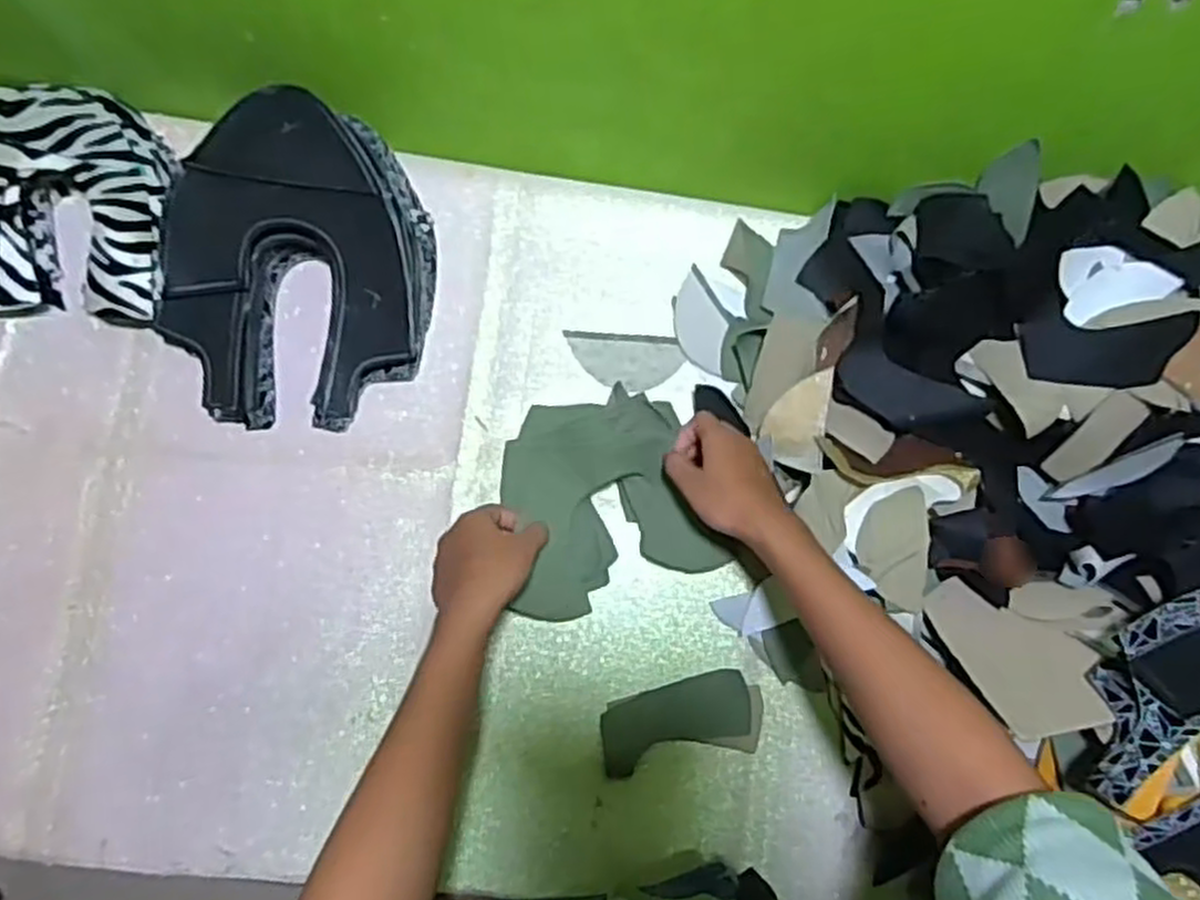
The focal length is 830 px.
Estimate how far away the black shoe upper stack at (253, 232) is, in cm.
64.5
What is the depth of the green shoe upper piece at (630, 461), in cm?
67.1
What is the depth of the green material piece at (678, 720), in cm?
66.2
